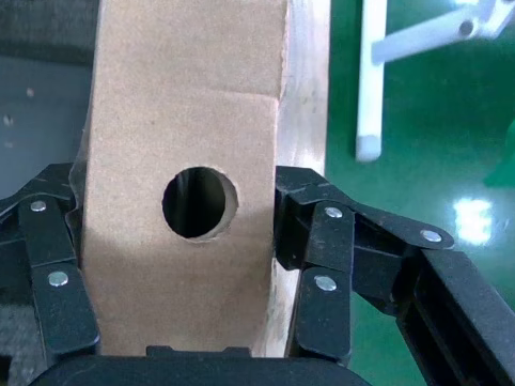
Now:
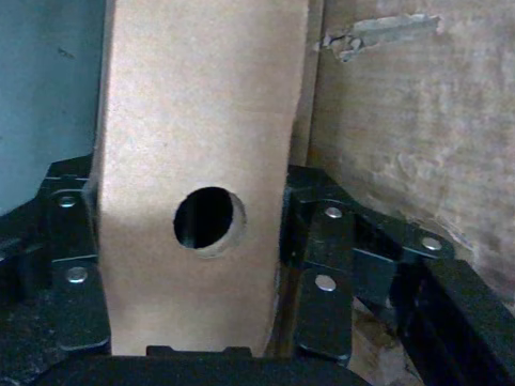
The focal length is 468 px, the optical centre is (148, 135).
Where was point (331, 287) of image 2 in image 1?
on the gripper
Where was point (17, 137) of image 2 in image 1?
hidden
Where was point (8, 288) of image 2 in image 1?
on the gripper
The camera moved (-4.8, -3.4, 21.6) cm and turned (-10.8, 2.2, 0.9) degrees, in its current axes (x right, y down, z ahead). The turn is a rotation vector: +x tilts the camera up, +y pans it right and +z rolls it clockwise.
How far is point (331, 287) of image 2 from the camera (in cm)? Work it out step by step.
Match in image 1: it moves with the camera, so can't triangulate
Depth ≈ 9.0 cm
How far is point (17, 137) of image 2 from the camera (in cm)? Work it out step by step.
Match in image 1: hidden, so can't triangulate
Depth ≈ 26.4 cm
